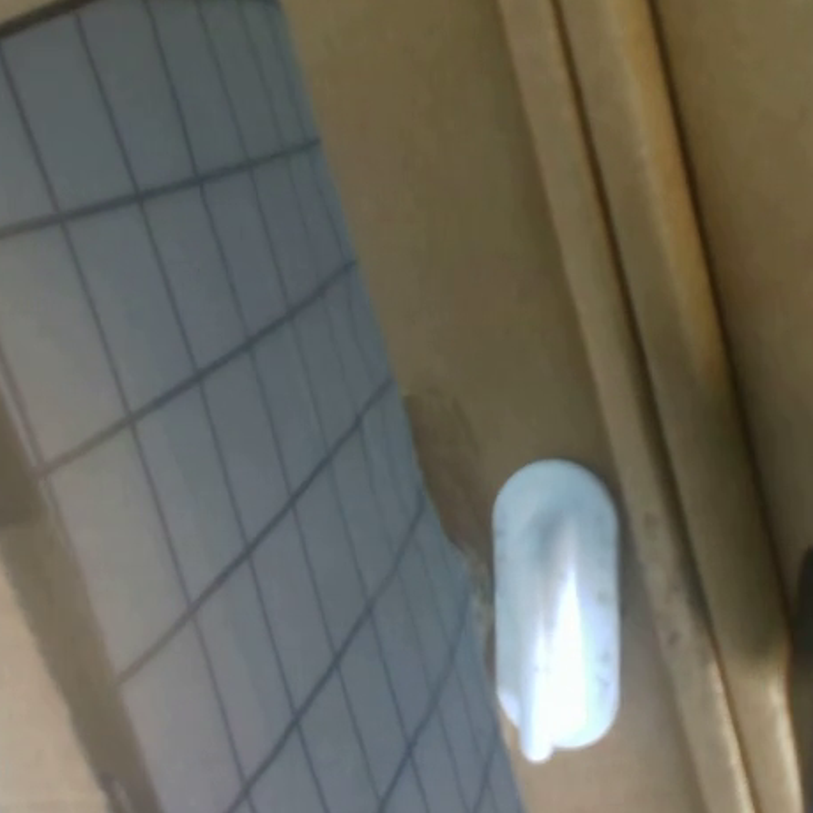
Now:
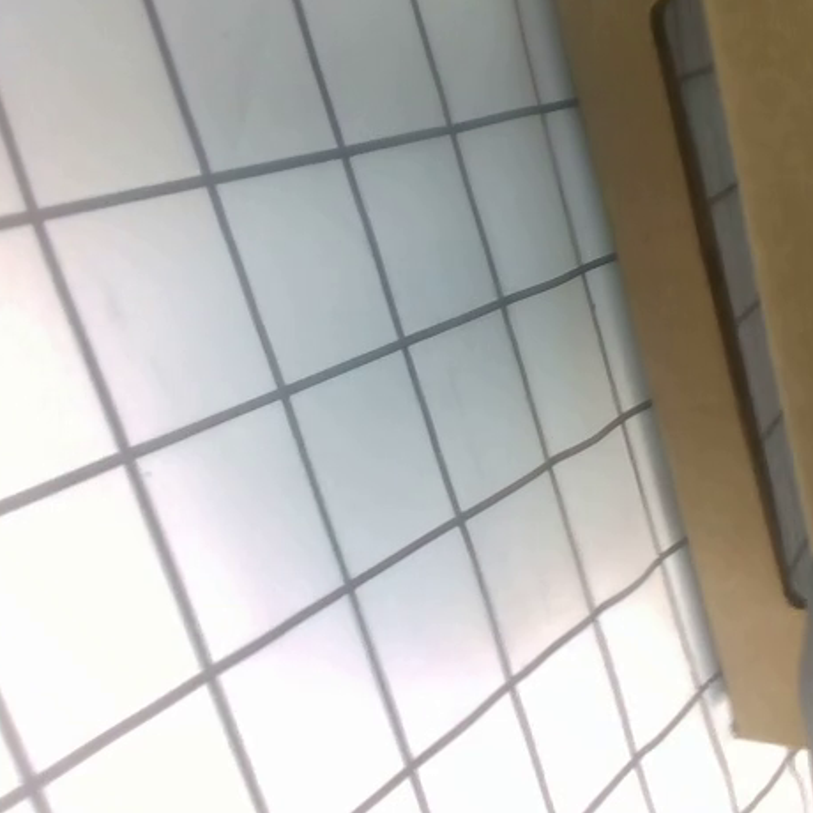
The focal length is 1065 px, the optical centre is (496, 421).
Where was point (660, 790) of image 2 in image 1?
out of view
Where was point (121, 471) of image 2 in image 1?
out of view
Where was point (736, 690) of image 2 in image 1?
out of view
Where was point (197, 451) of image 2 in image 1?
out of view
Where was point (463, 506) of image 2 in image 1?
out of view
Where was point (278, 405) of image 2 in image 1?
out of view
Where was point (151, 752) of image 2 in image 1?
out of view
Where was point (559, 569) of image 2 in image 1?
out of view
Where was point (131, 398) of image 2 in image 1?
out of view
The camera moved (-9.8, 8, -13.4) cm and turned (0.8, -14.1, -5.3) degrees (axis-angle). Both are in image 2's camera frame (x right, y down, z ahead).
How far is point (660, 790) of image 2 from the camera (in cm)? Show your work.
Match in image 1: out of view, so can't triangulate
Depth by eye ≈ 33.2 cm
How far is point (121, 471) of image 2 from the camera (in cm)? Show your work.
Match in image 1: out of view, so can't triangulate
Depth by eye ≈ 21.2 cm
